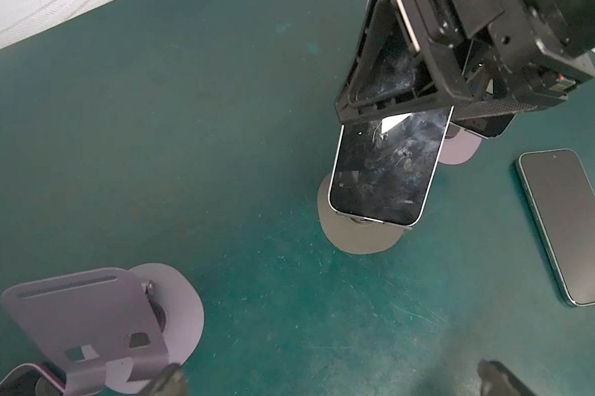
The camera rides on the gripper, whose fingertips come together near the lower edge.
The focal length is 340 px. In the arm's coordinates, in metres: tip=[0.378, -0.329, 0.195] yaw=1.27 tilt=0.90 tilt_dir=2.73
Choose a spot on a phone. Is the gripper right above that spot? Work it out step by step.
Phone: at (565, 210)
Spot straight below the gripper: (301, 368)
Offset right in the picture ≈ 0.262 m
Offset up in the picture ≈ 0.132 m
Picture right, in the arm's axes = (cos(yaw), sin(yaw)) = (cos(1.27), sin(1.27)) = (0.296, 0.955)
Picture up, in the arm's axes = (-sin(yaw), cos(yaw)) = (-0.955, 0.296)
Move = offset right × picture right + offset up × picture up = 0.262 × (0.296, 0.955) + 0.132 × (-0.955, 0.296) = (-0.049, 0.289) m
New position = tip + move = (0.378, -0.329) + (-0.049, 0.289) = (0.329, -0.040) m
Distance to move = √((-0.049)² + 0.289²) = 0.293 m
Lined up (within 0.02 m)? 0.293 ≥ 0.02, so no
